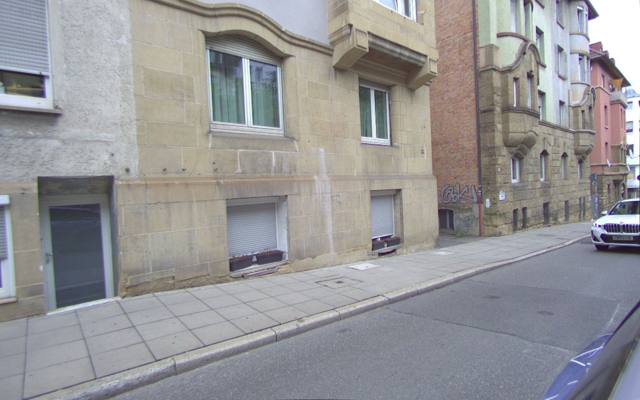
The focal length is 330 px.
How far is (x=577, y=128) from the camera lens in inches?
872

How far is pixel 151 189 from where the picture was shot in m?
5.37

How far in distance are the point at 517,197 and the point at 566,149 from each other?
8.62 m

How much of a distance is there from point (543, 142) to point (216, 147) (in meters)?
18.5

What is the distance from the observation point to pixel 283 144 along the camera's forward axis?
281 inches

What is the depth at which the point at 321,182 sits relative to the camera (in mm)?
7737

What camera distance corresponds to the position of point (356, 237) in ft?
27.6

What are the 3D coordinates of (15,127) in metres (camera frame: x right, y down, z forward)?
(-3.98, -0.87, 4.39)

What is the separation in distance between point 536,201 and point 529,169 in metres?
1.83

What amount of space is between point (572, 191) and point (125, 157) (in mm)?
25468

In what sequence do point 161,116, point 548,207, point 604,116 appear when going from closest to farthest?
1. point 161,116
2. point 548,207
3. point 604,116

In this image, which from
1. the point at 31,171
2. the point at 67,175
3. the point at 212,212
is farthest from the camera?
the point at 212,212

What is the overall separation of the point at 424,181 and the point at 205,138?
23.2 ft

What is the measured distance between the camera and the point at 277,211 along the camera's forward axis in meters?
7.43

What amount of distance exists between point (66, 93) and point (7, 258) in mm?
2278

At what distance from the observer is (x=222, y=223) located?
6133 millimetres

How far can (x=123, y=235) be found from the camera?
5.10 meters

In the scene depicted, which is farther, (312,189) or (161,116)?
(312,189)

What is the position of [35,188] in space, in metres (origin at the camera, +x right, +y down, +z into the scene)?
(-3.77, -0.10, 4.45)

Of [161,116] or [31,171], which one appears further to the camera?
[161,116]

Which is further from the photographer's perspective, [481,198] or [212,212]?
[481,198]

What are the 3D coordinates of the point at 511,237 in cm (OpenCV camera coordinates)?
(805, 162, 1361)

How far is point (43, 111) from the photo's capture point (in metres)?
4.54
